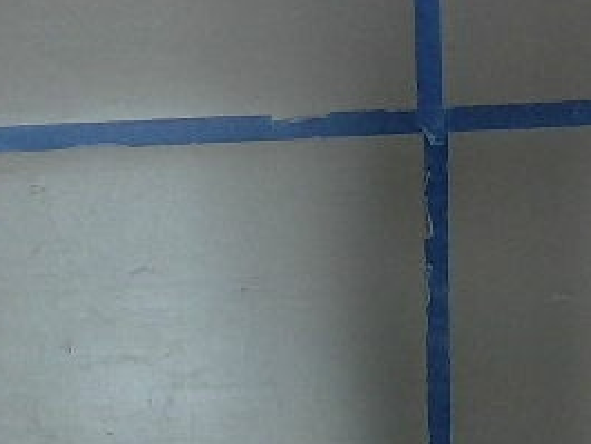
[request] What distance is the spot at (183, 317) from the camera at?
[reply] 16.6 inches.
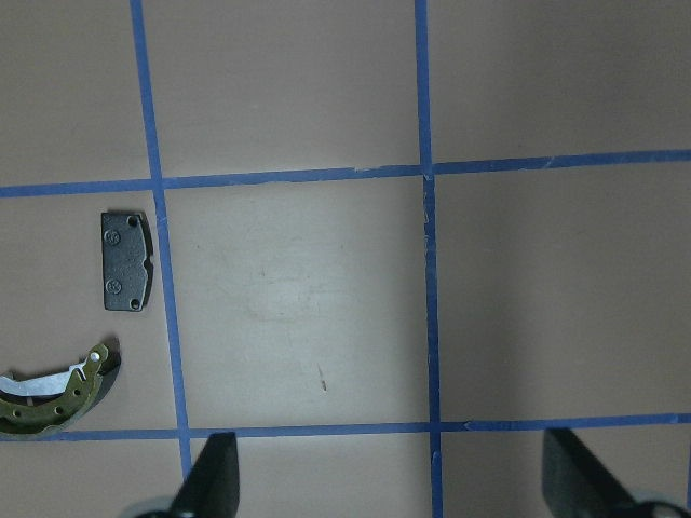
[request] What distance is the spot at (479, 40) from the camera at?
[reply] 16.4 inches.
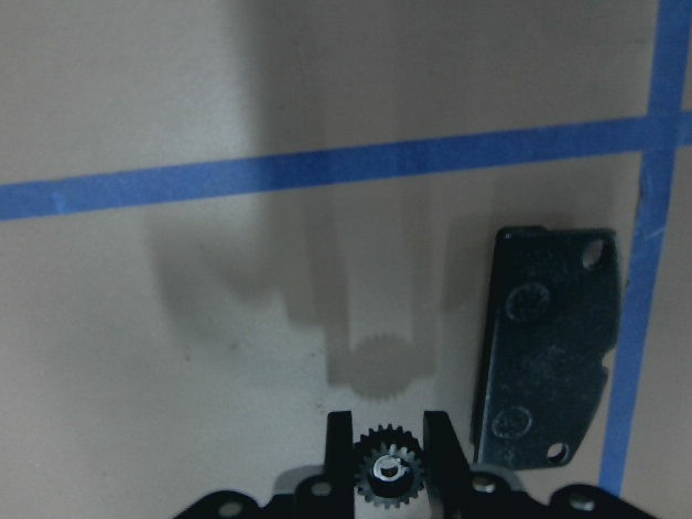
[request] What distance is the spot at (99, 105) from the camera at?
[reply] 5.2 inches.
